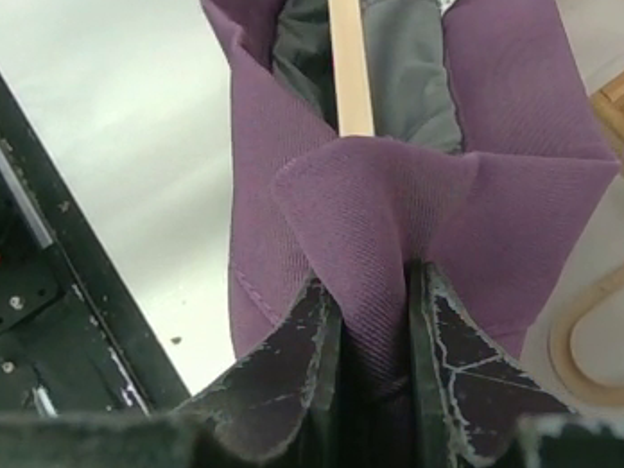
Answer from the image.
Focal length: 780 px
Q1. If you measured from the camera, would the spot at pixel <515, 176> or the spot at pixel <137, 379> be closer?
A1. The spot at pixel <515, 176>.

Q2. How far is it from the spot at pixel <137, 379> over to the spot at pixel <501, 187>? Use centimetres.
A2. 51.9 centimetres.

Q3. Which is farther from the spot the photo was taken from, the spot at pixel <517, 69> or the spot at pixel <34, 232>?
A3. The spot at pixel <34, 232>.

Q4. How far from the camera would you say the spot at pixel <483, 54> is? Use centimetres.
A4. 22.8 centimetres.

